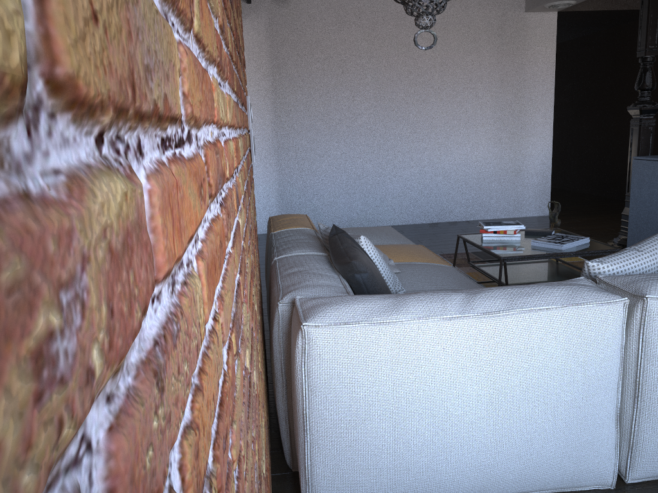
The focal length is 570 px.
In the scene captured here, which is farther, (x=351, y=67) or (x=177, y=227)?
(x=351, y=67)

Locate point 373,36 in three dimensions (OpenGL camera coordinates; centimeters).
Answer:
(51, 244, -649)

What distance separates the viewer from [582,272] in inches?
82.1

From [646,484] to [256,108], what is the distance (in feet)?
18.1

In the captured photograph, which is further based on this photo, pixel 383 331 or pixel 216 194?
pixel 383 331

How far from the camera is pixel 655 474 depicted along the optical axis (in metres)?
1.87

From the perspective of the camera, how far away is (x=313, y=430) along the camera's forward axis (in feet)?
5.56

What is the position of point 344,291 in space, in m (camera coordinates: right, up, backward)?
(0.06, -0.14, -2.01)

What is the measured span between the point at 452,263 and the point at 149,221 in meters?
4.82

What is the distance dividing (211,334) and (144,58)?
235 millimetres

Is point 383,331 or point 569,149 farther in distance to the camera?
point 569,149

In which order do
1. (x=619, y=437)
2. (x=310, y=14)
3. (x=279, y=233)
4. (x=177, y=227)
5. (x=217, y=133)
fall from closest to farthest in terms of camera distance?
(x=177, y=227), (x=217, y=133), (x=619, y=437), (x=279, y=233), (x=310, y=14)

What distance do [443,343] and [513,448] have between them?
40 centimetres

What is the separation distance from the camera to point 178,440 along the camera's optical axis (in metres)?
0.26

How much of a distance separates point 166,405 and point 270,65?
6.59 m

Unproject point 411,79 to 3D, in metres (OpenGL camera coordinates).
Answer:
(0.96, 1.99, -6.64)

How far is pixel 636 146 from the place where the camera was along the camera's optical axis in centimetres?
510

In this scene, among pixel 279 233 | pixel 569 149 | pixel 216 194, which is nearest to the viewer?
pixel 216 194

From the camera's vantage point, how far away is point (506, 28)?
6649mm

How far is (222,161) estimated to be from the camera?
62cm

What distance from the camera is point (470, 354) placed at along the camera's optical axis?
1.69 metres

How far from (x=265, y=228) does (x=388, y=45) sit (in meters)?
2.55

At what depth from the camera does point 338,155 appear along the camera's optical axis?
671 cm
